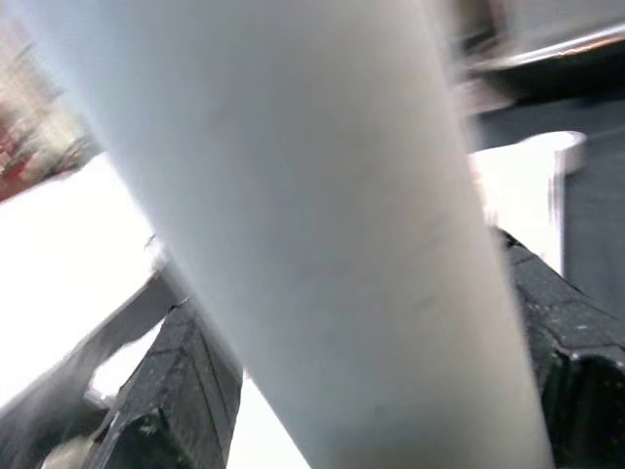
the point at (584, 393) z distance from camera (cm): 5.6
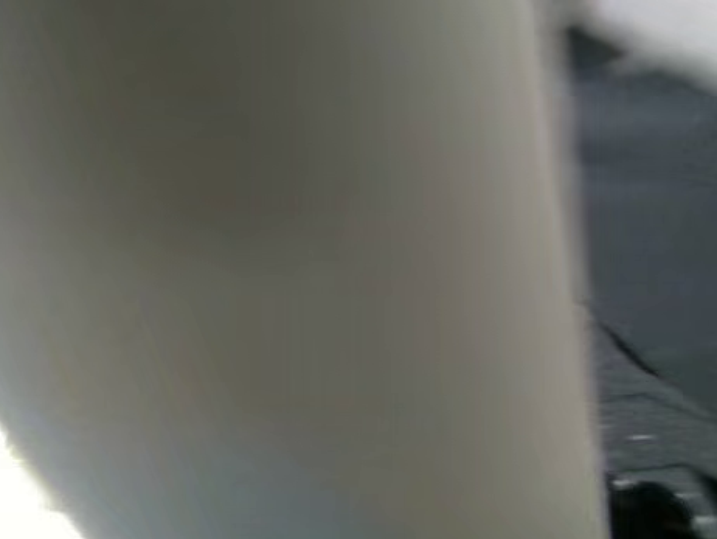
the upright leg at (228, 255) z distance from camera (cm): 4.6
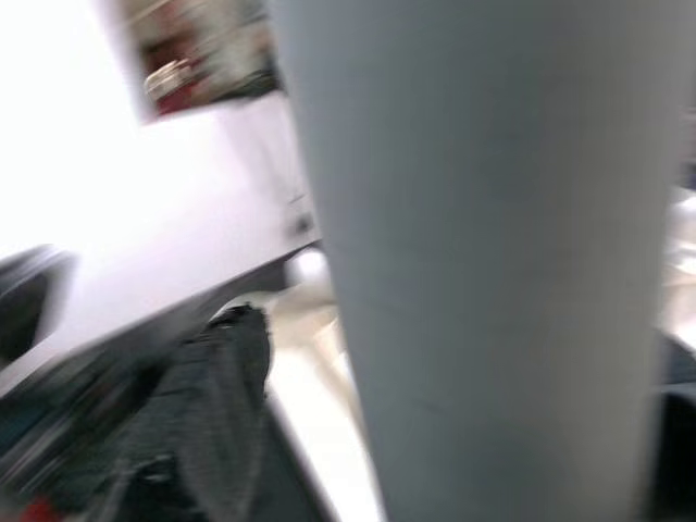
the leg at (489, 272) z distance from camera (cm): 5.1
